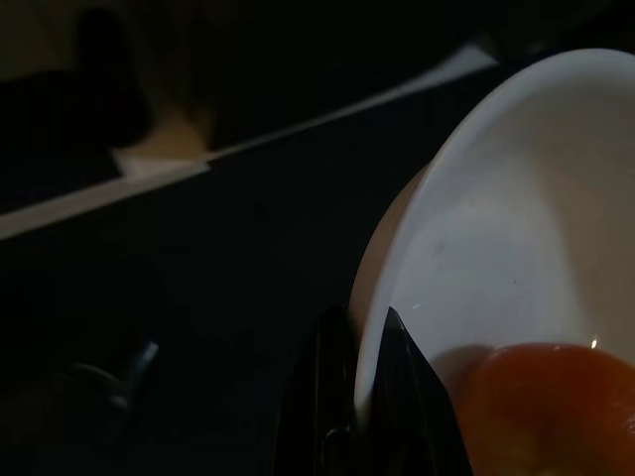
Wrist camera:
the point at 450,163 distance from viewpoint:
7 cm
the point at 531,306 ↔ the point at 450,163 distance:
9 cm
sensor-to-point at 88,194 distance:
58 cm
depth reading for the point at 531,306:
14 cm
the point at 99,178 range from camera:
59 cm
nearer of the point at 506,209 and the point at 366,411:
the point at 366,411
